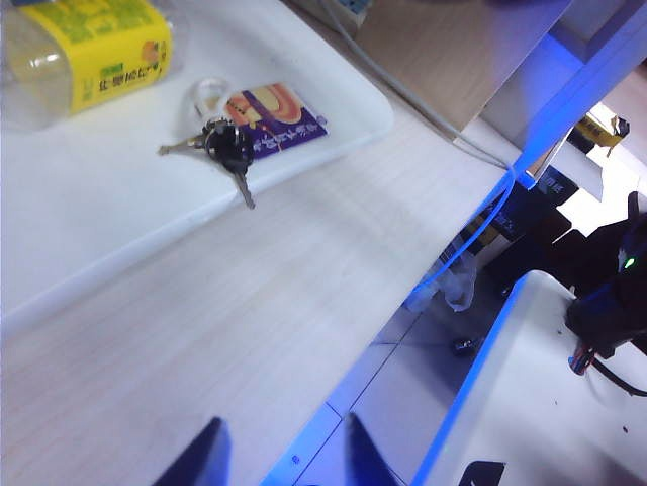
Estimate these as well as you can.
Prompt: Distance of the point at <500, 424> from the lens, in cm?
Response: about 37.8 centimetres

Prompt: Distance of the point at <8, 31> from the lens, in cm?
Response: about 26.0 centimetres

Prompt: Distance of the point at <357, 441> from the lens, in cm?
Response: about 8.7 centimetres

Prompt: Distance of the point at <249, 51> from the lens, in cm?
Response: about 44.5 centimetres

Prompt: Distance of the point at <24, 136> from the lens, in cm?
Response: about 28.7 centimetres

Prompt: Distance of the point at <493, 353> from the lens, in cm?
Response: about 43.3 centimetres

